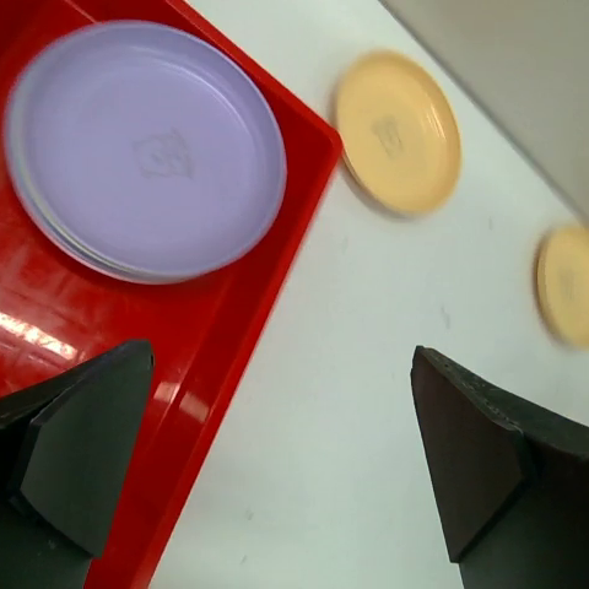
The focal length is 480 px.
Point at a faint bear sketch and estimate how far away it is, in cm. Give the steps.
Pixel: (163, 156)
Opposite edges: (138, 166), (188, 151)
Apparent size = √((188 - 138)² + (166 - 151)²) = 52 px
Physical size ≈ 4.2 cm
Distance = focal length × physical size / apparent size = 480 × 4.2 / 52 = 38.8 cm
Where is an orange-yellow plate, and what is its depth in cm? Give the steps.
Pixel: (394, 115)
Opposite edges: (379, 51), (418, 212)
Apparent size = √((418 - 379)² + (212 - 51)²) = 166 px
Physical size ≈ 19.5 cm
Distance = focal length × physical size / apparent size = 480 × 19.5 / 166 = 56.4 cm
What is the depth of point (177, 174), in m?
0.392
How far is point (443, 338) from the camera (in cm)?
60.7
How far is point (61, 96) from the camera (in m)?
0.354
